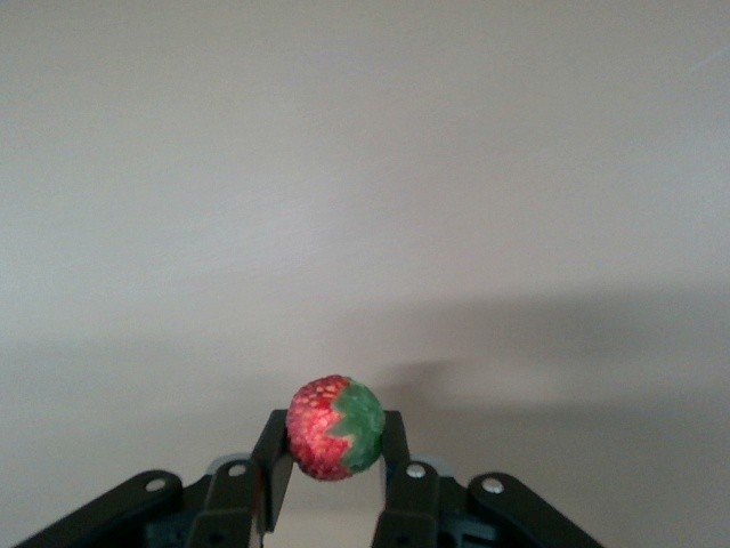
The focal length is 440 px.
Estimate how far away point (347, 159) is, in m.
0.215
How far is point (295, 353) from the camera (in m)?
0.220
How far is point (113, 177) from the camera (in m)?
0.232
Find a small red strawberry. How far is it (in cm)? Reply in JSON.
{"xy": [335, 417], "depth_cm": 13.4}
